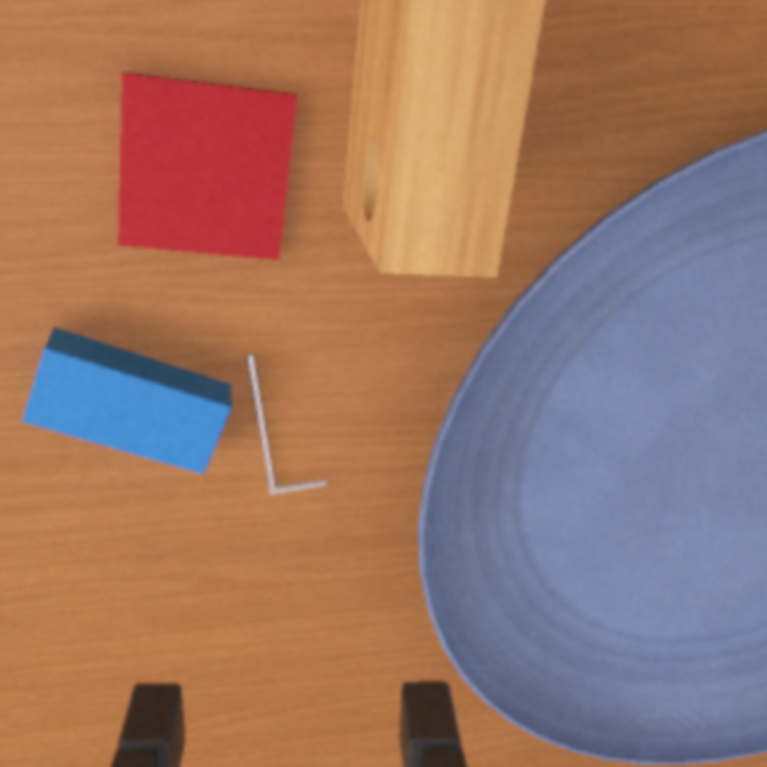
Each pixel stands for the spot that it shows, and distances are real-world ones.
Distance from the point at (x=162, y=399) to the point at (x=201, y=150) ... 2.9 inches
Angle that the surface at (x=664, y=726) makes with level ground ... 39 deg
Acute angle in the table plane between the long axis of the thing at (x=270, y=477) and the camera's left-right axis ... 85 deg
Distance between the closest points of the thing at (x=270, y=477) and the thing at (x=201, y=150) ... 1.3 inches
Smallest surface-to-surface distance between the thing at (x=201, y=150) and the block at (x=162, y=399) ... 1.3 inches
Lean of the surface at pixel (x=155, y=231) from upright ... 90 deg
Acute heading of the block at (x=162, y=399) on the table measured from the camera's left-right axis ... 25 deg
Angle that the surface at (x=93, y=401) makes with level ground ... 0 deg
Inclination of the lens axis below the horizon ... 62 deg
